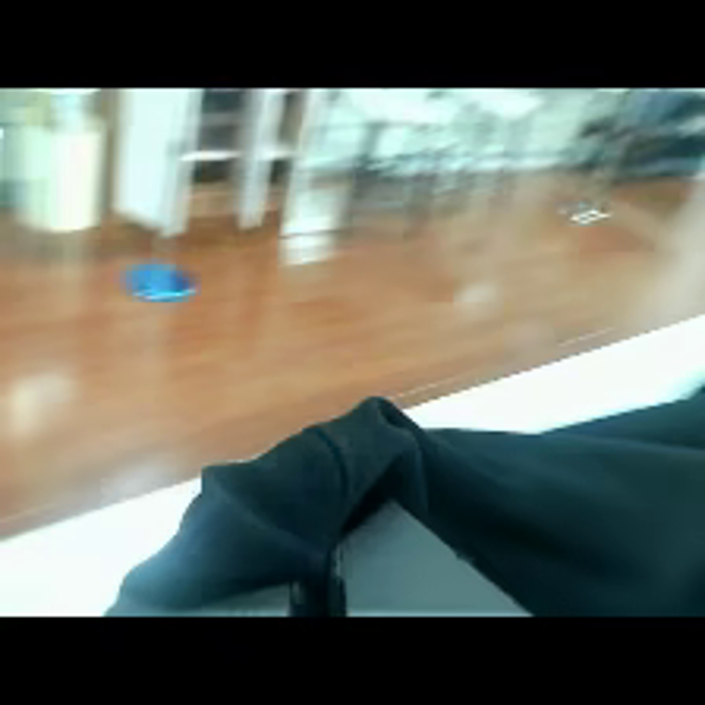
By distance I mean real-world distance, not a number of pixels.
**Question:** how far between the spot at 121,558 and the spot at 99,586
**Answer:** 4.6 centimeters

**Question:** Would you say the spot at 99,586 lies more than 50 centimeters from where the camera is?
**Answer:** yes

**Question:** distance from camera to the spot at 121,558?
**Answer:** 88.6 centimeters

